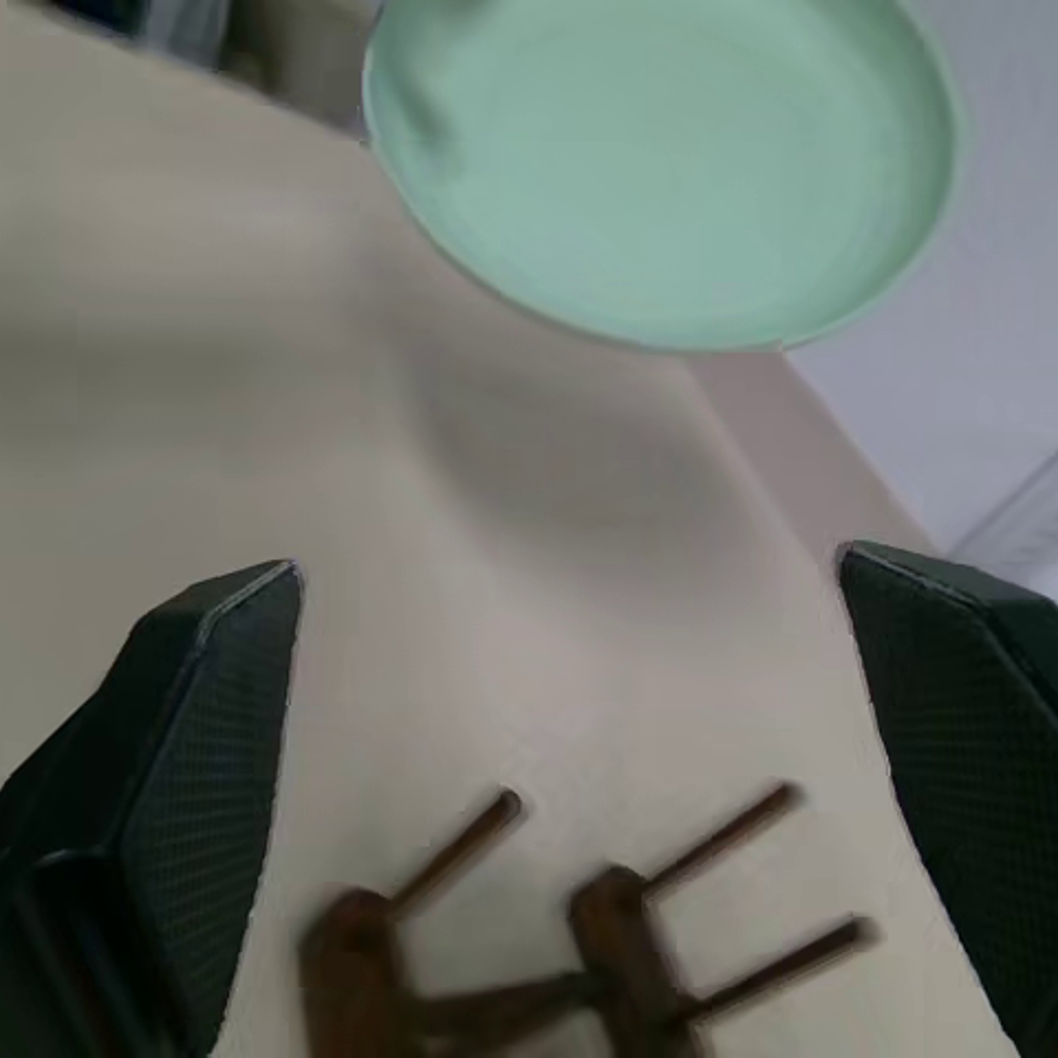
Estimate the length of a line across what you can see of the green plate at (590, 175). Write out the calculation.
Physical size ~ 19.2 cm
Edge pixels: (391, 175), (951, 175)
Size in pixels = 951 - 391 = 560 px
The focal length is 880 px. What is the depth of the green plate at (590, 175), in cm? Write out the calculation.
Depth = focal length * physical size / size in pixels = 880 * 19.2 / 560 = 30.2 cm
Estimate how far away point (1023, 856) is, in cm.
6.8
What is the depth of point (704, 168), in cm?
31.4
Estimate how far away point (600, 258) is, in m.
0.30
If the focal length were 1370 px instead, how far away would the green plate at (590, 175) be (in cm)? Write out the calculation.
Depth = focal length * physical size / size in pixels = 1370 * 19.2 / 560 = 47.0 cm
